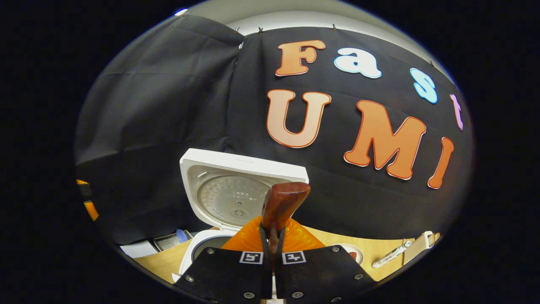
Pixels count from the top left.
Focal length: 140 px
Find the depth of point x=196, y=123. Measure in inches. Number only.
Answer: 24.7
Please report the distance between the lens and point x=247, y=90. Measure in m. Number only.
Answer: 0.723
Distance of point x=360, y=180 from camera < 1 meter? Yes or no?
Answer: Yes
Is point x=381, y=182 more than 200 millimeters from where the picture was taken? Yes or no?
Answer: Yes
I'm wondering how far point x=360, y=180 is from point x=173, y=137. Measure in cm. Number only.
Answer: 91.5
